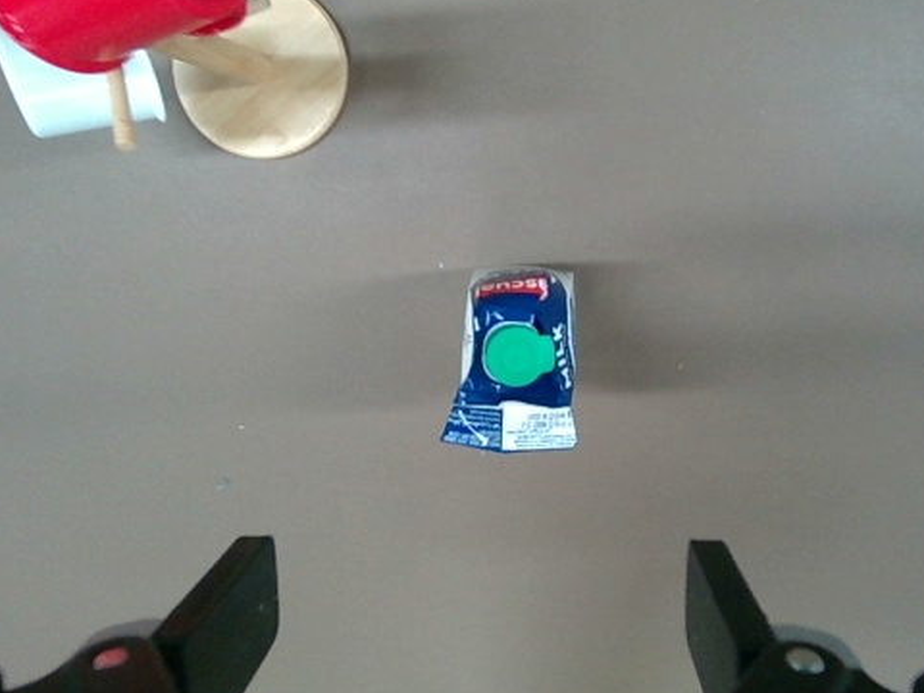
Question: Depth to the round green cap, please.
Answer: 15 inches

